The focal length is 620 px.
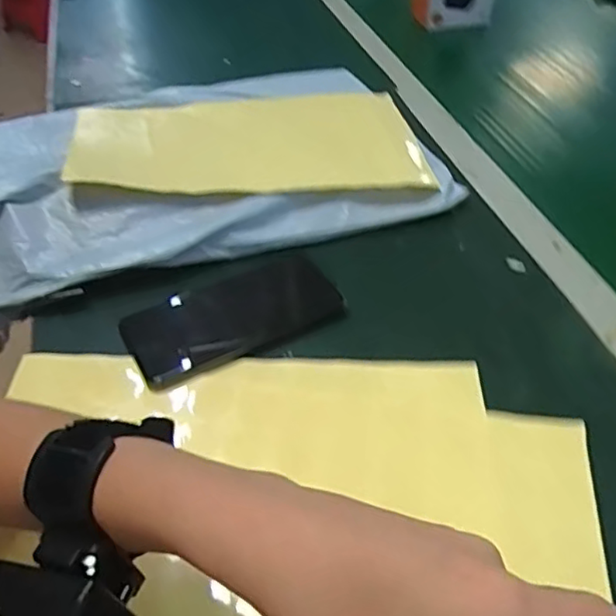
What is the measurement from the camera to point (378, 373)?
0.420 meters

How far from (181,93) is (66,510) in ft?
1.695

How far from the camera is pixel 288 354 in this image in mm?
444

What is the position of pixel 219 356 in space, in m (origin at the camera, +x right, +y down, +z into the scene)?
(-0.062, 0.034, 0.432)

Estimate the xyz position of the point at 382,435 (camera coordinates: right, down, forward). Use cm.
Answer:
(4.7, 8.0, 38.9)

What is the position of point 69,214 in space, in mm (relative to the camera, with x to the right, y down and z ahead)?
(-196, -77, 507)

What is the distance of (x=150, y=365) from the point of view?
0.426 metres

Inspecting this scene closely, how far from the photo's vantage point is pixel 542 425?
391 mm

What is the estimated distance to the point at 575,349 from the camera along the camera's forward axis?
440 mm

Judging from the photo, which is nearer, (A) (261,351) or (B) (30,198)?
(A) (261,351)

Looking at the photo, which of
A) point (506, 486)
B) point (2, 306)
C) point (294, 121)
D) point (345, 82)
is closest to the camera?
point (506, 486)

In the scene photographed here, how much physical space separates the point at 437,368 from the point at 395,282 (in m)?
0.102

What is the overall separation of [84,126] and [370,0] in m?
0.857

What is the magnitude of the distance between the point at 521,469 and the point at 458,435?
0.136ft

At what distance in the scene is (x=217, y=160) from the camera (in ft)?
2.038

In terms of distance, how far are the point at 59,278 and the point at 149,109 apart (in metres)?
0.245

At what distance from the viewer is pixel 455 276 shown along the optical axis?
50.4 cm

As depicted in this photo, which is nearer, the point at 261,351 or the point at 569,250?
the point at 261,351

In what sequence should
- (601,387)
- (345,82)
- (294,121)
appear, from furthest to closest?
1. (345,82)
2. (294,121)
3. (601,387)

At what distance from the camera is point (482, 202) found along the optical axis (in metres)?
0.556

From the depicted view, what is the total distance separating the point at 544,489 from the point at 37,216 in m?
0.426

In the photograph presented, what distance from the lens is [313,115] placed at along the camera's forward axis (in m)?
0.621

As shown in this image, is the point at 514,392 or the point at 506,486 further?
the point at 514,392
